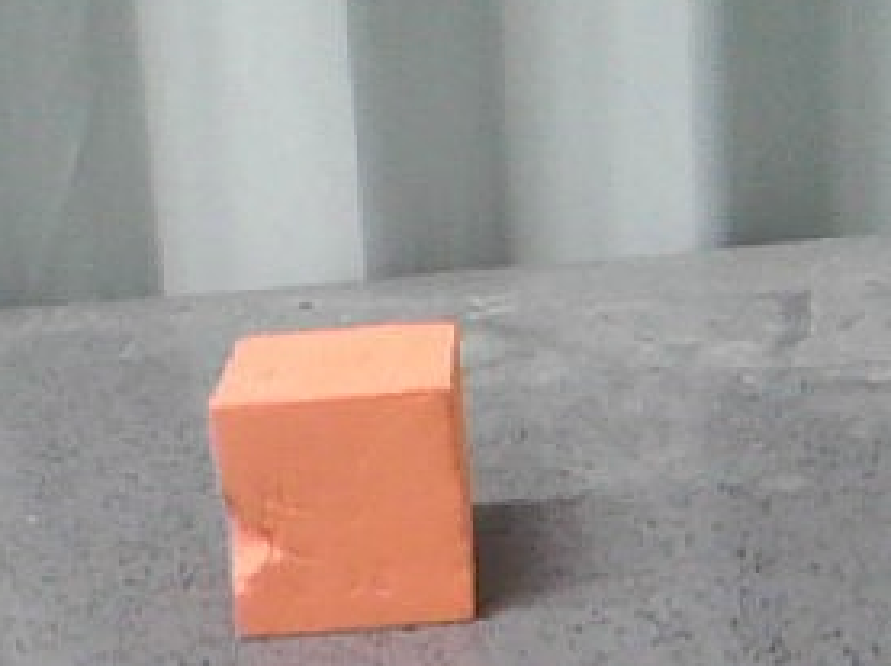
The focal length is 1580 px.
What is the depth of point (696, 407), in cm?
53.0
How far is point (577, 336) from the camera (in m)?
0.623
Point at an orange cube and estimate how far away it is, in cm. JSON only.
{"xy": [336, 423], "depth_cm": 37.6}
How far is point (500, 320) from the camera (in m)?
0.653
